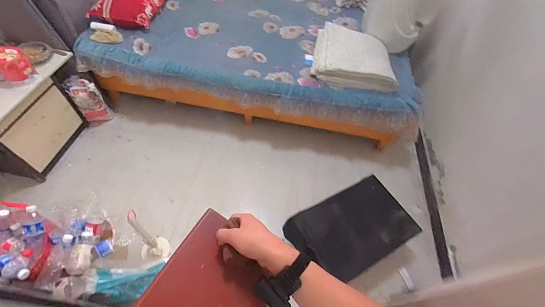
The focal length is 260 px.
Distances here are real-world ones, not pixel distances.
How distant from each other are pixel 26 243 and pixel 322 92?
1.491 meters

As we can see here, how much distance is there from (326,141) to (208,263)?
1534mm

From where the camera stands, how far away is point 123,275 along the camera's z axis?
1062 millimetres

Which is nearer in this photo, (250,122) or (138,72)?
(138,72)

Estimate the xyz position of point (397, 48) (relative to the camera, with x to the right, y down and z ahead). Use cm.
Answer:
(74.8, -62.6, 154.1)

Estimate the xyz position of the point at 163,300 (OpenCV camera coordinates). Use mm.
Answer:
(-177, 236, 416)

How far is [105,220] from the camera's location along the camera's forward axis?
3.813 ft

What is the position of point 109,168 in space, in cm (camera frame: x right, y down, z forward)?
(-97.2, 9.1, 153.0)

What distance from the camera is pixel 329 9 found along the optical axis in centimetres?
191.1

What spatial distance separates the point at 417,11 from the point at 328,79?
593 mm

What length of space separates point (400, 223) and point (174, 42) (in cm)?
160.6

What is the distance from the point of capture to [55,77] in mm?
1378

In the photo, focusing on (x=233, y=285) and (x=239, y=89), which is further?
(x=239, y=89)

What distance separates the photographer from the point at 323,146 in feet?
6.303

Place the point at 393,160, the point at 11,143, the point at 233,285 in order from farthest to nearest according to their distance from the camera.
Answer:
the point at 393,160, the point at 11,143, the point at 233,285

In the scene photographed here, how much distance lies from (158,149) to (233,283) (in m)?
1.371

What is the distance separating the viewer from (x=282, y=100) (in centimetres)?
151.0

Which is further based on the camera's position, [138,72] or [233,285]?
[138,72]

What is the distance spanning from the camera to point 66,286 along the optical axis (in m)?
0.959

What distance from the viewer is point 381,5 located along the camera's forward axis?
1553mm

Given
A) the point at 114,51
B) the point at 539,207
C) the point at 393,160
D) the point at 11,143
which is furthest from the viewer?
the point at 393,160

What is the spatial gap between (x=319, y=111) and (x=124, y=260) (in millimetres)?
1305

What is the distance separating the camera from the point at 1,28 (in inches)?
49.81
